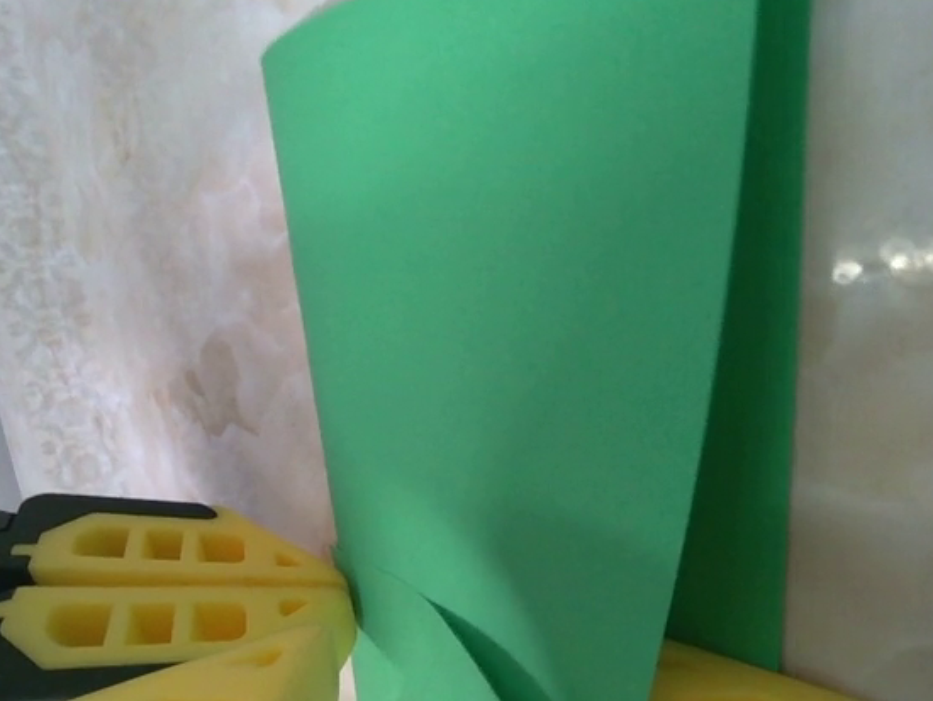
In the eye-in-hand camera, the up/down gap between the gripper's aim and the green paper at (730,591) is 1.9 centimeters up.
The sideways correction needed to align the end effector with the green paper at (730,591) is 3.1 centimeters right.
